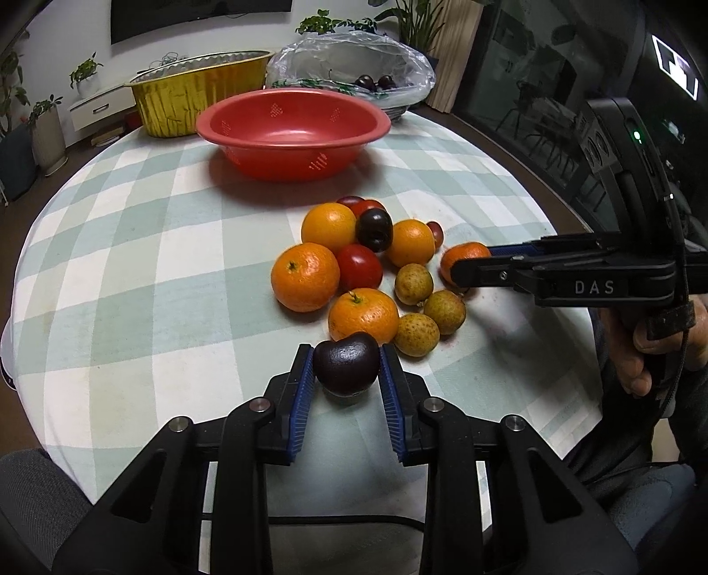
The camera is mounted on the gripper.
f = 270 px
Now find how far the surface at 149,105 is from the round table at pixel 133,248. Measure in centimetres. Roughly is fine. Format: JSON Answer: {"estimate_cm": 24}
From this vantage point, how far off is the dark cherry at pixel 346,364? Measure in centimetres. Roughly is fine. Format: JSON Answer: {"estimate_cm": 11}
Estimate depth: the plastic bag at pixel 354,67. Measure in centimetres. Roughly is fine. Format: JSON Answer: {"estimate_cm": 38}
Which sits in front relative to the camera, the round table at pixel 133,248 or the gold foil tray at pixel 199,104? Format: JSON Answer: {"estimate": "round table"}
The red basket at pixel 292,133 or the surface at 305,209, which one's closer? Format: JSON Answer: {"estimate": "surface at 305,209"}
